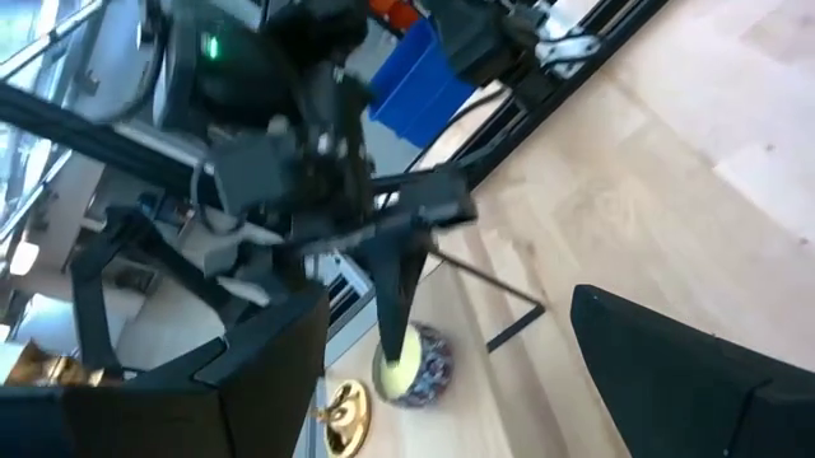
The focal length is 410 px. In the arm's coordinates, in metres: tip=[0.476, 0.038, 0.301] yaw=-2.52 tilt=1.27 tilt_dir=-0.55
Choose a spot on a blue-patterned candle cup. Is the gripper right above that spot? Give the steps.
Blue-patterned candle cup: pixel (411, 382)
Spot straight below the gripper: below the picture
Gap right in the picture ≈ -0.151 m
Gap up in the picture ≈ 0.049 m
Picture right, in the arm's axes = (cos(yaw), sin(yaw)) = (cos(-2.52), sin(-2.52)) = (-0.813, -0.582)
Picture up, in the arm's axes = (-sin(yaw), cos(yaw)) = (0.582, -0.813)
Move = gap right * picture right + gap up * picture up = -0.151 * (-0.813, -0.582) + 0.049 * (0.582, -0.813) = (0.151, 0.048) m
Target = tip + move = (0.476, 0.038) + (0.151, 0.048) = (0.627, 0.086) m
Length of the move = sqrt(0.151^2 + 0.048^2) = 0.158 m
Lined up (within 0.02 m)? 0.158 >= 0.02, so no
